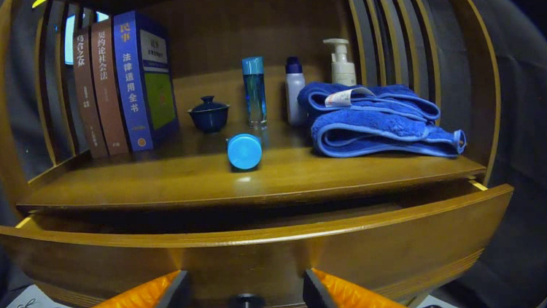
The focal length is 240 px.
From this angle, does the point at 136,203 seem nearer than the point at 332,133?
Yes

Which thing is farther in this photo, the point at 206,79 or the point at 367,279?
the point at 206,79

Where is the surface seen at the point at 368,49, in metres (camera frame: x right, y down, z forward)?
(0.202, -0.254, 0.427)

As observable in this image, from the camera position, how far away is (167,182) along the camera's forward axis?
0.203 metres

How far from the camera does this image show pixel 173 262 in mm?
111

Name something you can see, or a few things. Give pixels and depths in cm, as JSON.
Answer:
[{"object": "counter", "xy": [184, 182], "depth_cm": 20.1}]

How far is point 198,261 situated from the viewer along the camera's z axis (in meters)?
0.112

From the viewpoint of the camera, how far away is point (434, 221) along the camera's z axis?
0.408 feet

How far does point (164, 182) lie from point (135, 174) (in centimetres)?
5.8

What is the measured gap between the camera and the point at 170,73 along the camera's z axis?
44.2cm

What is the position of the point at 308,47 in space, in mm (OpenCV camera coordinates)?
(78, -257, 455)

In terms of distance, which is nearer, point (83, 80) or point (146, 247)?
point (146, 247)

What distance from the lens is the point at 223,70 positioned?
1.505 ft

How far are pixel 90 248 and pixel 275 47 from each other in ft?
1.593

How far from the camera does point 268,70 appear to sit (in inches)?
18.40

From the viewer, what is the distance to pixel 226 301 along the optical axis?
123mm

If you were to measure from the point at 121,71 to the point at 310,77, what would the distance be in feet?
1.170

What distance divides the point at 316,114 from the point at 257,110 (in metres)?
0.173
